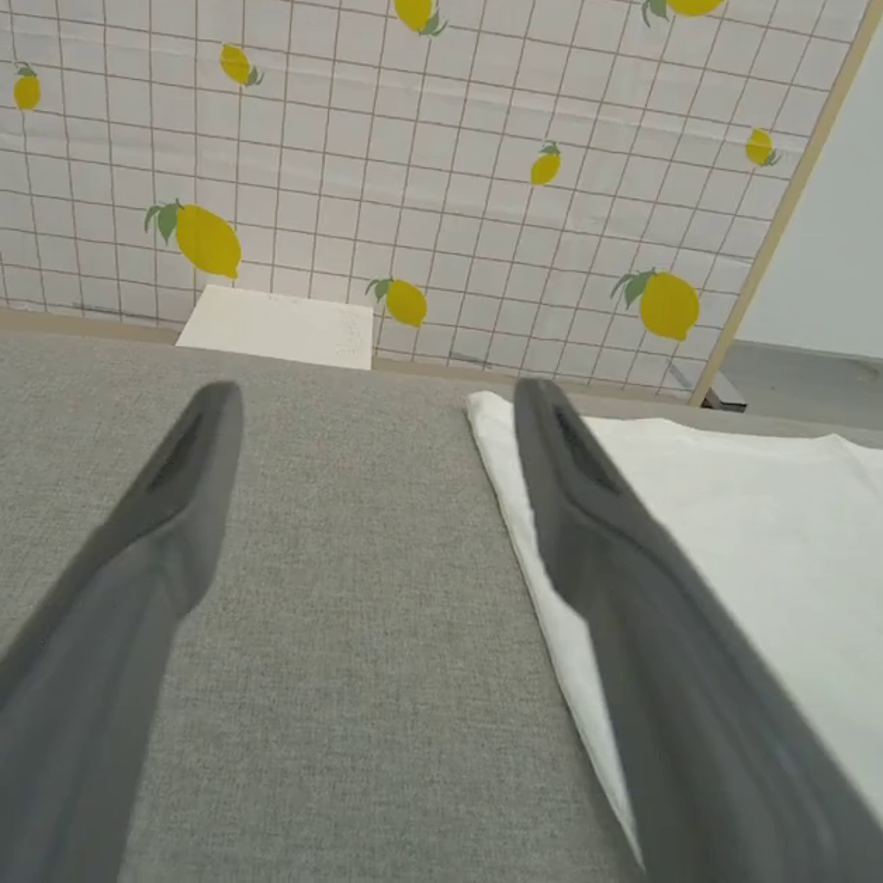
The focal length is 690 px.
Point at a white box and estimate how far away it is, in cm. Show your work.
Location: (283, 326)
Edges: (191, 314), (372, 338)
Span in the image = sqrt((372 - 191)^2 + (338 - 314)^2) = 183 px
Physical span ≈ 22.5 cm
Distance = focal length * physical span / span in the image = 690 * 22.5 / 183 = 84.8 cm
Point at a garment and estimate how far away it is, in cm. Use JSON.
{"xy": [859, 578], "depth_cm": 28.1}
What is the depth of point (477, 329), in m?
0.925
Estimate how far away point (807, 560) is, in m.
0.288
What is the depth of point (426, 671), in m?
0.226
